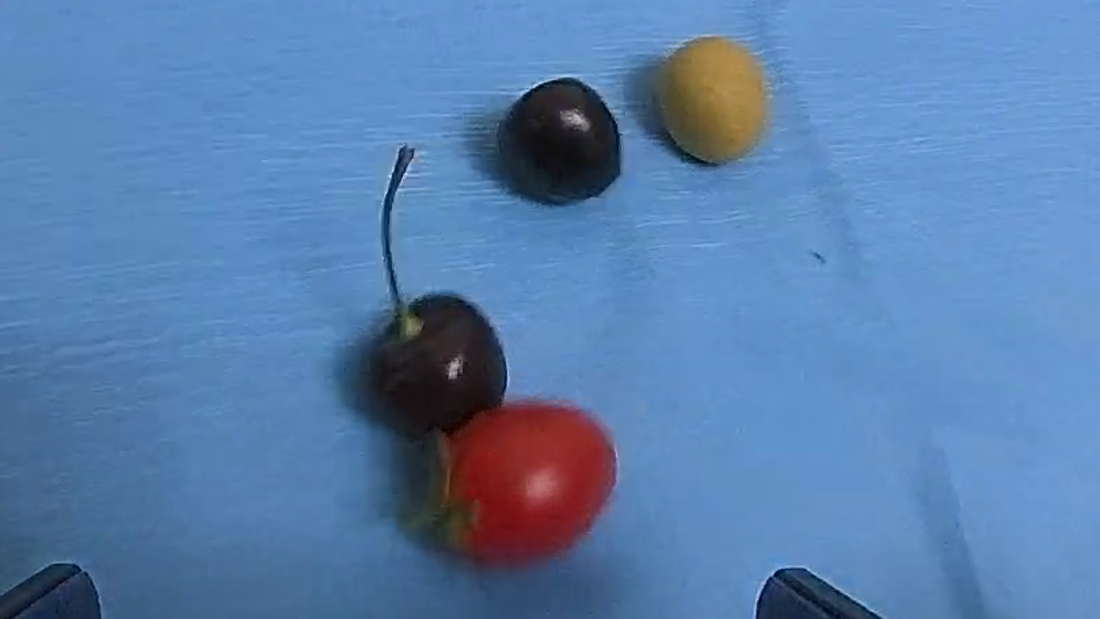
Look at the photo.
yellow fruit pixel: 715,99
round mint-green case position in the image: Not found
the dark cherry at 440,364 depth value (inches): 7.0
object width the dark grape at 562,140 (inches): 1.0
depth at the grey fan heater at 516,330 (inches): No grey fan heater in view
